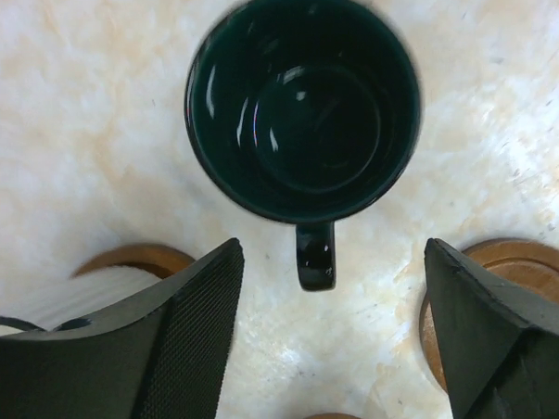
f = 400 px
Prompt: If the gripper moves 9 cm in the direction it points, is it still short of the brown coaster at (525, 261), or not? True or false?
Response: False

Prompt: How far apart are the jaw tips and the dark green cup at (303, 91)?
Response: ~11.2 cm

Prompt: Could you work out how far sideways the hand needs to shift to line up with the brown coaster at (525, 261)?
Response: Right: 11.2 cm

